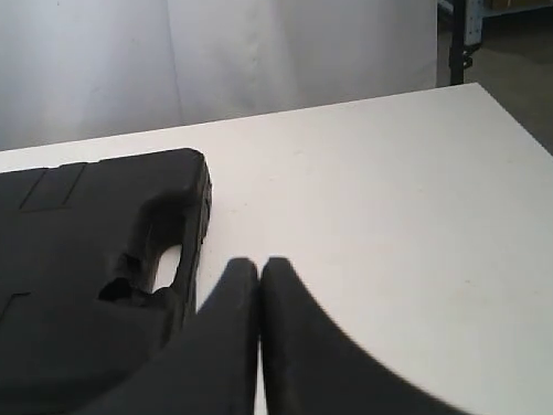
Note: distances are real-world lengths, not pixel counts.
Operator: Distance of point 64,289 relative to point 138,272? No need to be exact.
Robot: about 5 cm
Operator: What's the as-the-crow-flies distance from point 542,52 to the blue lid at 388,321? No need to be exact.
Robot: not in frame
